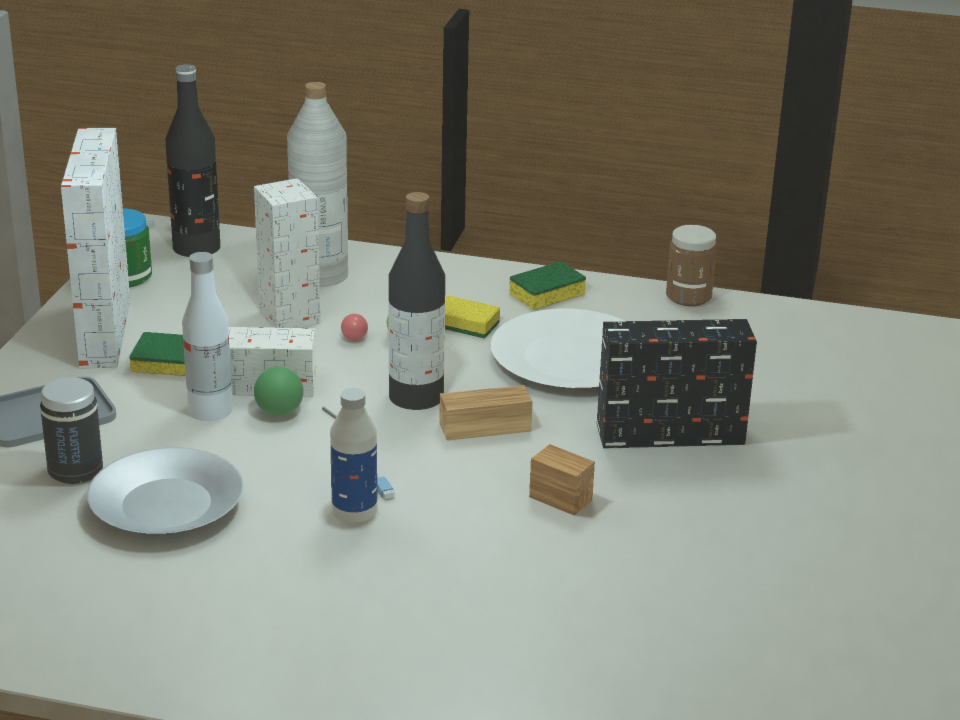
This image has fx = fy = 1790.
the bottle at (353,460) distance from the box at (96,246):
2 feet
shallower of the jar at (691,265) and the bottle at (353,460):
the bottle
the box at (96,246) camera distance:
8 feet
the block at (485,412) distance from lens:
8 feet
